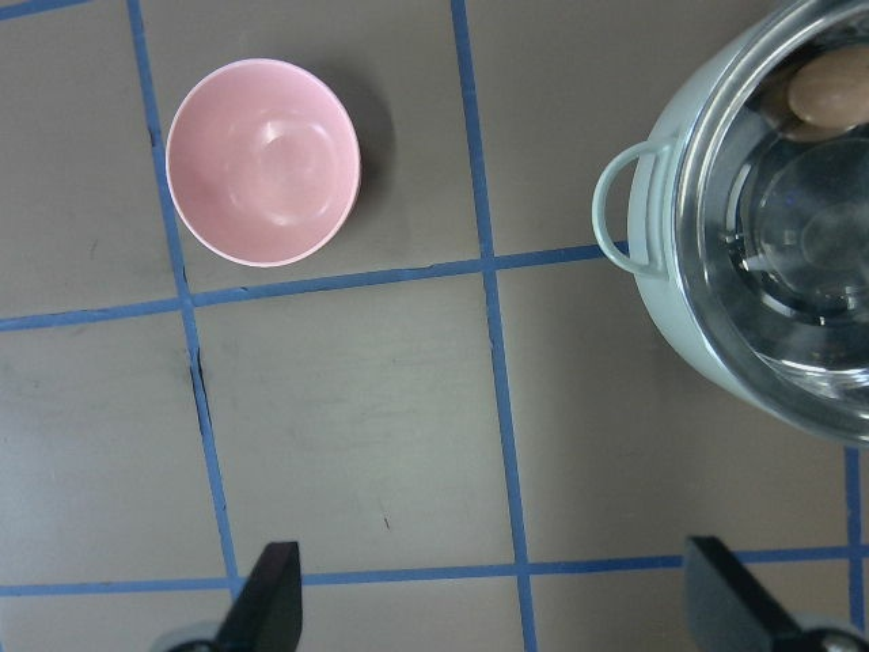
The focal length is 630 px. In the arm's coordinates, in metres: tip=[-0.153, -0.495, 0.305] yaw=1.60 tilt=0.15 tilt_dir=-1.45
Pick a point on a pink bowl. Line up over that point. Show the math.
Pink bowl: at (264, 166)
Going straight down, the gripper lands at: (515, 356)
Error right in the picture ~ -0.182 m
Error up in the picture ~ 0.139 m
Picture right, in the arm's axes = (cos(yaw), sin(yaw)) = (cos(1.60), sin(1.60)) = (-0.029, 1.000)
Picture up, in the arm's axes = (-sin(yaw), cos(yaw)) = (-1.000, -0.029)
Move = error right * picture right + error up * picture up = -0.182 * (-0.029, 1.000) + 0.139 * (-1.000, -0.029) = (-0.134, -0.186) m
Goal = tip + move = (-0.153, -0.495) + (-0.134, -0.186) = (-0.287, -0.681) m
Distance to move = sqrt((-0.134)**2 + (-0.186)**2) = 0.229 m
Lined up before moving (within 0.02 m)? 0.229 >= 0.02, so no
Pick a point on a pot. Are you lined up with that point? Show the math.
Pot: at (747, 261)
Going straight down, the gripper lands at: (515, 356)
Error right in the picture ~ 0.146 m
Error up in the picture ~ 0.069 m
Picture right, in the arm's axes = (cos(yaw), sin(yaw)) = (cos(1.60), sin(1.60)) = (-0.029, 1.000)
Picture up, in the arm's axes = (-sin(yaw), cos(yaw)) = (-1.000, -0.029)
Move = error right * picture right + error up * picture up = 0.146 * (-0.029, 1.000) + 0.069 * (-1.000, -0.029) = (-0.073, 0.144) m
Goal = tip + move = (-0.153, -0.495) + (-0.073, 0.144) = (-0.226, -0.351) m
Distance to move = sqrt((-0.073)**2 + 0.144**2) = 0.161 m
Lined up (within 0.02 m)? 0.161 >= 0.02, so no
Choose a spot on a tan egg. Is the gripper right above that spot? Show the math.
Tan egg: at (828, 94)
Going straight down, the gripper lands at: (515, 356)
Error right in the picture ~ 0.173 m
Error up in the picture ~ 0.161 m
Picture right, in the arm's axes = (cos(yaw), sin(yaw)) = (cos(1.60), sin(1.60)) = (-0.029, 1.000)
Picture up, in the arm's axes = (-sin(yaw), cos(yaw)) = (-1.000, -0.029)
Move = error right * picture right + error up * picture up = 0.173 * (-0.029, 1.000) + 0.161 * (-1.000, -0.029) = (-0.166, 0.168) m
Goal = tip + move = (-0.153, -0.495) + (-0.166, 0.168) = (-0.319, -0.327) m
Distance to move = sqrt((-0.166)**2 + 0.168**2) = 0.236 m
Lined up (within 0.02 m)? 0.236 >= 0.02, so no
